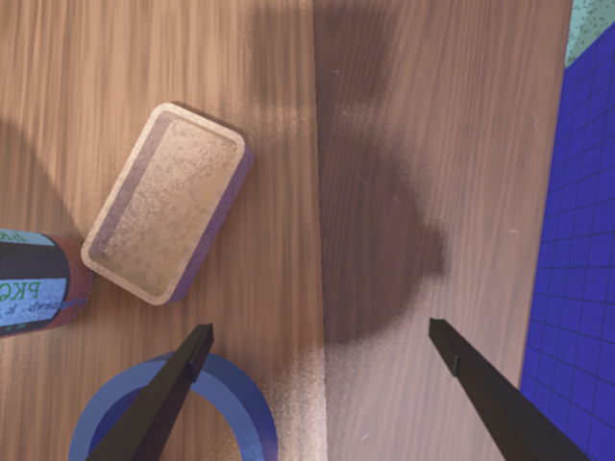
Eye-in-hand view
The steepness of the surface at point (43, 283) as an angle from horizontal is 90°.
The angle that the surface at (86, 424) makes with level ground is 0°.
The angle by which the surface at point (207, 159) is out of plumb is 90°.
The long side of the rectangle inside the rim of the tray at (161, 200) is 9 centimetres.
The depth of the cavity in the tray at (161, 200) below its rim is 1 centimetre.
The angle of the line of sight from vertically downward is 11°.
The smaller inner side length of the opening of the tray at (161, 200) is 5 centimetres.
